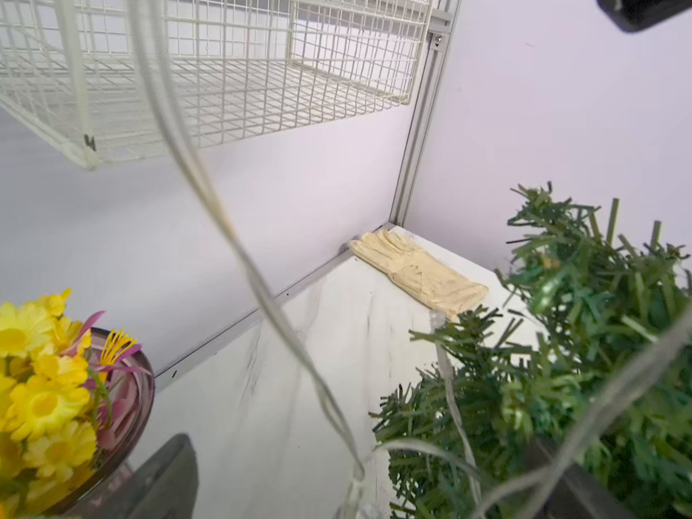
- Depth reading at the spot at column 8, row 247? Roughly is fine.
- 289 millimeters
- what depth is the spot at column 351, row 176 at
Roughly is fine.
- 659 millimeters
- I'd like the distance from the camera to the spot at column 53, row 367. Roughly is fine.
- 143 millimeters
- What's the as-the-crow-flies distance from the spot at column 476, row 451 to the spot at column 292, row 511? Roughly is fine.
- 284 millimeters
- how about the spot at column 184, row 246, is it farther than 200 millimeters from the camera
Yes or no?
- Yes
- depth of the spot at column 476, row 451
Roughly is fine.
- 131 millimeters
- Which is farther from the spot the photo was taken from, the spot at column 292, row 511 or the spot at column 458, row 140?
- The spot at column 458, row 140
